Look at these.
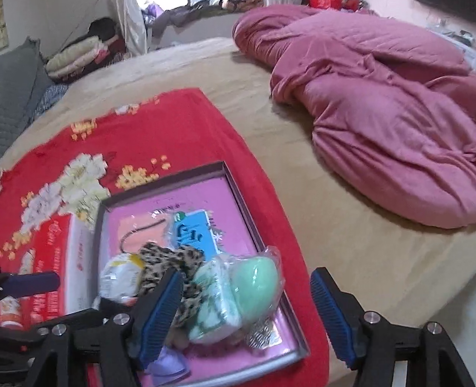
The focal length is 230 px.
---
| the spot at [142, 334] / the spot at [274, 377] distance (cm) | 19.3 |
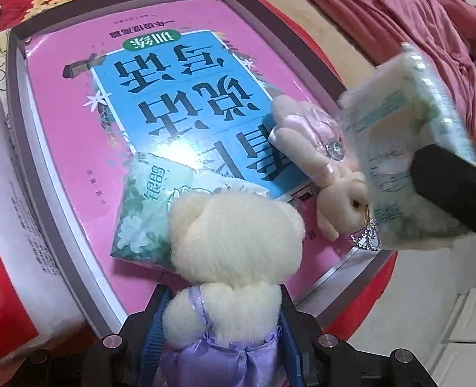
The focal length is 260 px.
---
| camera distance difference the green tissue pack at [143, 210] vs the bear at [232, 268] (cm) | 2.4 |
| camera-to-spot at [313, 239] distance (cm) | 16.7 |
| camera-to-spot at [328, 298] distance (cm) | 14.3 |
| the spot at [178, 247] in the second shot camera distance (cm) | 9.3 |
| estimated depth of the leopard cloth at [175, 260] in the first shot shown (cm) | 20.2 |
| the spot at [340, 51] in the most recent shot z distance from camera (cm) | 28.9 |
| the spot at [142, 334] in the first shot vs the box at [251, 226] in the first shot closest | spot at [142, 334] in the first shot |
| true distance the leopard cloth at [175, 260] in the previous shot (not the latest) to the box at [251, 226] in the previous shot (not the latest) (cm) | 12.1 |
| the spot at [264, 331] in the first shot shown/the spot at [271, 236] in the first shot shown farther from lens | spot at [271, 236] in the first shot shown |
